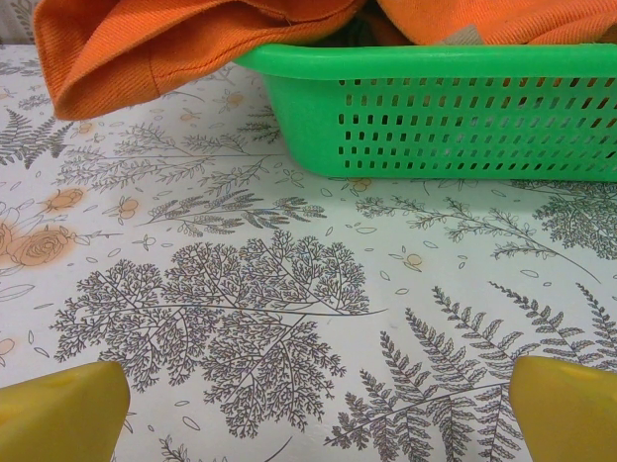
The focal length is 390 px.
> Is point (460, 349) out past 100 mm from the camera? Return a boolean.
true
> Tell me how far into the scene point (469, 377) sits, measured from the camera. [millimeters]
Approximately 164 mm.
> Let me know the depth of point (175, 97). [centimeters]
About 32.5 cm from the camera.
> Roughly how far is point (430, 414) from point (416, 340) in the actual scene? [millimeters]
I get 32 mm.
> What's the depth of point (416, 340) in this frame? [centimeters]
Looks like 17.5 cm.
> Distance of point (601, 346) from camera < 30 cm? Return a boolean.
true
